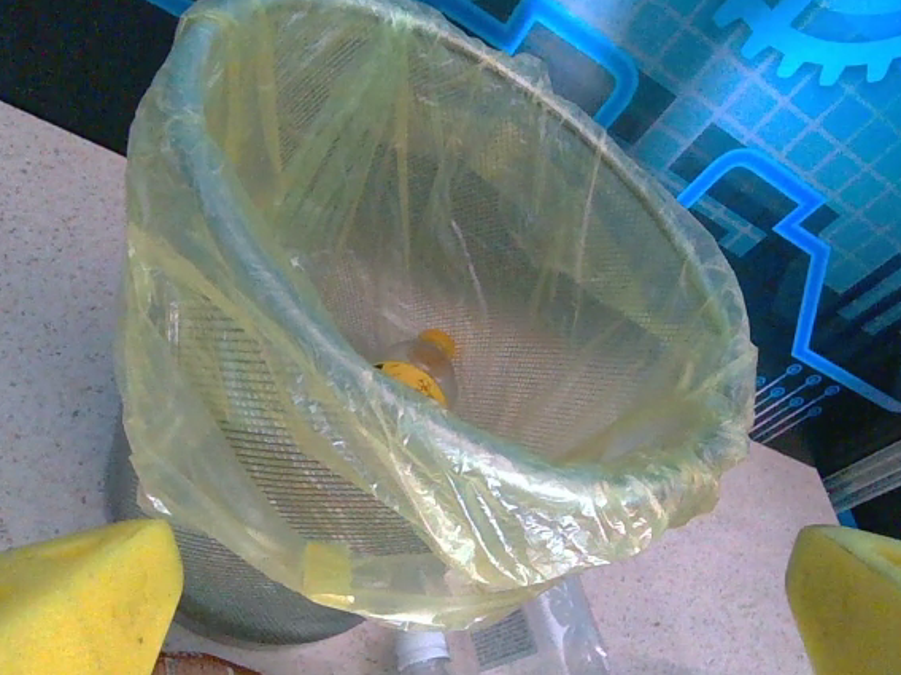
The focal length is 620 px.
Operator: Grasp planning: width of the bin at pixel (442, 472)?
Robot: About 10.3 in
Operator: Which of these two is further from the camera: the bin at pixel (442, 472), the white-capped bottle at pixel (423, 671)?
Robot: The white-capped bottle
Operator: Taking depth into account, what's the distance between the bin at pixel (442, 472) and the white-capped bottle at pixel (423, 671)?
Robot: About 10.2 in
